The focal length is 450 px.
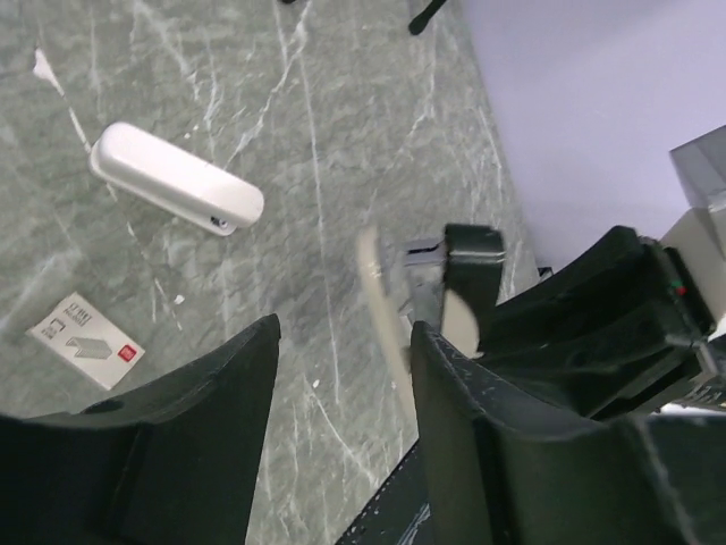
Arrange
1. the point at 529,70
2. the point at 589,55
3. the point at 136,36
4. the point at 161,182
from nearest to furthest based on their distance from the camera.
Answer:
the point at 161,182 → the point at 136,36 → the point at 589,55 → the point at 529,70

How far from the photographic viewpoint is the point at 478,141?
0.659m

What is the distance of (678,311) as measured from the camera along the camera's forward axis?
0.618 ft

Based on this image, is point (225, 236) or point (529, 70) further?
point (529, 70)

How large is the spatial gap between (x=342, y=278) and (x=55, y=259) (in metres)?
0.234

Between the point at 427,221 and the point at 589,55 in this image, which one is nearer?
the point at 427,221

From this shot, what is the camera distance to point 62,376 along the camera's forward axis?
0.842 feet

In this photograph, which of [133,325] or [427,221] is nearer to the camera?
[133,325]

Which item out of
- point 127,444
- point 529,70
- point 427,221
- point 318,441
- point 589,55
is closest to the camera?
point 127,444

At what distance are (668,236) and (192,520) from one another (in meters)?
0.236

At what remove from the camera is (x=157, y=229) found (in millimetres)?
305

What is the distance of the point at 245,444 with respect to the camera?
0.357 ft

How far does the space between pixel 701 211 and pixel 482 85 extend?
58.0 cm

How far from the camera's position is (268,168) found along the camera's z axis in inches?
14.92

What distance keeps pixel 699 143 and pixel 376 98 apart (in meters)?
0.368

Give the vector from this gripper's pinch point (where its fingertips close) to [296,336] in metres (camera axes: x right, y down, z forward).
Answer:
(-0.050, 0.035, 0.232)

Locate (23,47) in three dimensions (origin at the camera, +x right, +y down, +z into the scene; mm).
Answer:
(-199, -134, 259)

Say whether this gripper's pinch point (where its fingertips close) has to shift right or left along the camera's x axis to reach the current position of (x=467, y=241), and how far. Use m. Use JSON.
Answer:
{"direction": "right", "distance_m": 0.051}

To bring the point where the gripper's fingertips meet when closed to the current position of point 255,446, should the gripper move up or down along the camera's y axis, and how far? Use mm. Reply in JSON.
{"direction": "down", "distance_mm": 29}

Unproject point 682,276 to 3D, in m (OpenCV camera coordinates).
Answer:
(0.148, 0.001, 0.202)

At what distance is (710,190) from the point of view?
16.8 centimetres

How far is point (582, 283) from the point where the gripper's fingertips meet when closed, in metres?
0.143

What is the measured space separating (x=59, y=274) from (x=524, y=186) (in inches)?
27.41

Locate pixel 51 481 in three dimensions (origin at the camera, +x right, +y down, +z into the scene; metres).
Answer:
(-0.033, 0.022, 0.047)

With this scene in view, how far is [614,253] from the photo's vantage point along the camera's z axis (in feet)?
0.716

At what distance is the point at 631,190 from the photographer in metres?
0.674

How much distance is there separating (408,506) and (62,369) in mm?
356
